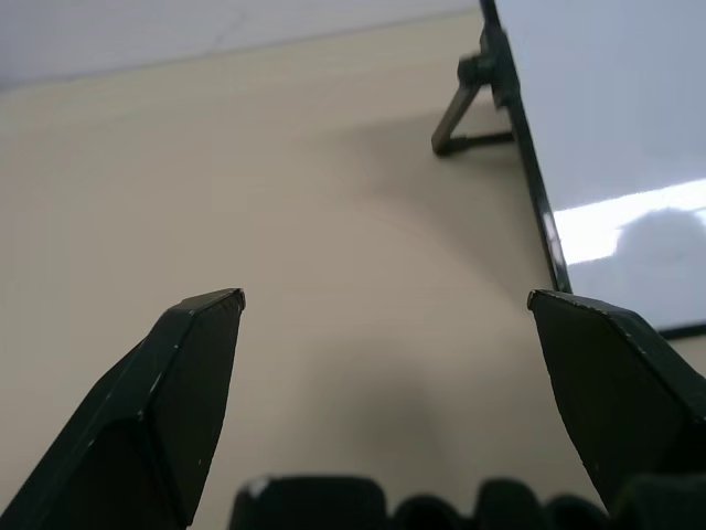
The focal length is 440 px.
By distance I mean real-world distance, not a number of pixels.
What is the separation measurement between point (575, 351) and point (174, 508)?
76mm

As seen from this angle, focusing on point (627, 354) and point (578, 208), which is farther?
point (578, 208)

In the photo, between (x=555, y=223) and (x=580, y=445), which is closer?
(x=580, y=445)

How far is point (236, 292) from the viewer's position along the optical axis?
10.0 cm

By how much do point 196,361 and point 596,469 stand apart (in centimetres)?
7.2

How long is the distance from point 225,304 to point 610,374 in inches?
2.87

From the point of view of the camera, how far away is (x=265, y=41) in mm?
391

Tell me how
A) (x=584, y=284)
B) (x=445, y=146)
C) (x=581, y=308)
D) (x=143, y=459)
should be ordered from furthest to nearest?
1. (x=445, y=146)
2. (x=584, y=284)
3. (x=581, y=308)
4. (x=143, y=459)

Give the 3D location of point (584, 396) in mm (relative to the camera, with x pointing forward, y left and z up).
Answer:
(80, -43, -24)

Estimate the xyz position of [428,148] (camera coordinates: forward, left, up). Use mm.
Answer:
(280, -48, 76)

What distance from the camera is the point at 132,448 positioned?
2.37 inches

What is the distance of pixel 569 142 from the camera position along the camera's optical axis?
19.1 centimetres

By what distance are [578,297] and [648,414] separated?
0.03 metres

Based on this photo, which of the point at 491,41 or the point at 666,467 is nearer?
the point at 666,467

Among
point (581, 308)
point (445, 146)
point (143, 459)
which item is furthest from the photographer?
point (445, 146)

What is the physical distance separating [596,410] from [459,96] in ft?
0.61

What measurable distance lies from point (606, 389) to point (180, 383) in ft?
0.23

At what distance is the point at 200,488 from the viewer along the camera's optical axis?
74 mm

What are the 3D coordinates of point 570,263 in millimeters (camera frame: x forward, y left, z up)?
(183, -92, 2)

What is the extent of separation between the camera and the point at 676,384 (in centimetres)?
6.2

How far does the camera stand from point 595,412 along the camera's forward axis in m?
0.08

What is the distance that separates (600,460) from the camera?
7.5 centimetres

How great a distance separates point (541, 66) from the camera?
7.70 inches
